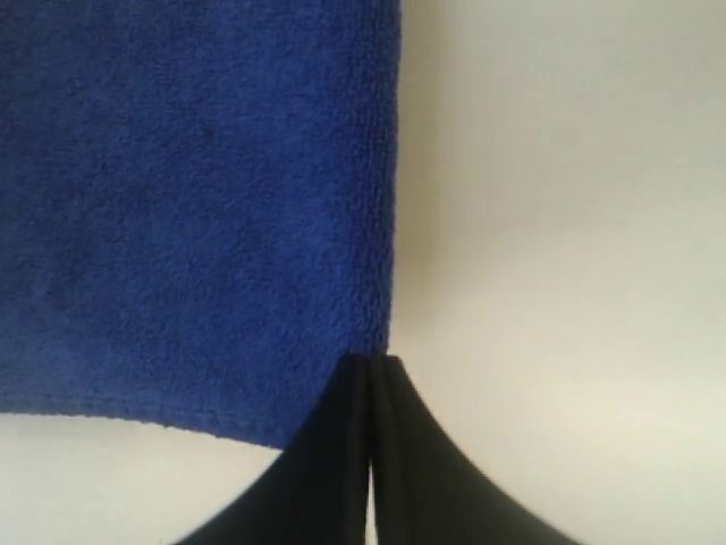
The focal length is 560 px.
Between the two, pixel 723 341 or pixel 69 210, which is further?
pixel 723 341

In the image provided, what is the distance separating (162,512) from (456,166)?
128 millimetres

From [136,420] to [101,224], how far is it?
0.053 m

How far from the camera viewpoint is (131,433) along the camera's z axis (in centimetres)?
15.5

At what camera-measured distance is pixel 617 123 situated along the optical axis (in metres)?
0.160

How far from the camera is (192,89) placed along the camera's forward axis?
0.146 meters

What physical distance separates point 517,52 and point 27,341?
0.153m

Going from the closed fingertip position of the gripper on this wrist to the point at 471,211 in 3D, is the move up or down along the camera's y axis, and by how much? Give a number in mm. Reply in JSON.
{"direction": "up", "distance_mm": 42}

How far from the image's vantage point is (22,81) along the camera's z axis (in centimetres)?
14.3

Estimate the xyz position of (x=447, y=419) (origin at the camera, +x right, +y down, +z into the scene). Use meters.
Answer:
(0.026, 0.051, 0.166)

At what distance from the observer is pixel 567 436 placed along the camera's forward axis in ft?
0.560

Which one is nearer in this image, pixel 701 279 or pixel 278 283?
pixel 278 283

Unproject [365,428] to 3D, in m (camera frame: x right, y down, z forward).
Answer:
(0.001, 0.028, 0.088)

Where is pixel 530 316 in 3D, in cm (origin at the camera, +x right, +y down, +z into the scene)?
(5.0, 2.0, 16.5)

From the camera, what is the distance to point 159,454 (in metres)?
0.157

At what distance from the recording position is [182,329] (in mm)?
149

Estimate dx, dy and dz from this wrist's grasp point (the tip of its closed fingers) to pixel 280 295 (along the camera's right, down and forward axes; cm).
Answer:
(-2.2, -1.9, 2.5)

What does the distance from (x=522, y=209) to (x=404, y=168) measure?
0.036 metres

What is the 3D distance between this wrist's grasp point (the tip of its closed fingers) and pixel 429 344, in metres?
0.046

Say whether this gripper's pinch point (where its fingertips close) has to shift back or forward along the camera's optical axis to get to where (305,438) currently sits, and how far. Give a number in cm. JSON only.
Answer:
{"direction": "back", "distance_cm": 3.7}

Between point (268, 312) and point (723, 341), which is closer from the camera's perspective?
point (268, 312)

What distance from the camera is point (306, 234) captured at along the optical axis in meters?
0.142

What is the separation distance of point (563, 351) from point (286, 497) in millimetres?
121

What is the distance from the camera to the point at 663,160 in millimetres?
164

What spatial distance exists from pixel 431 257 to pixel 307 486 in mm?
96
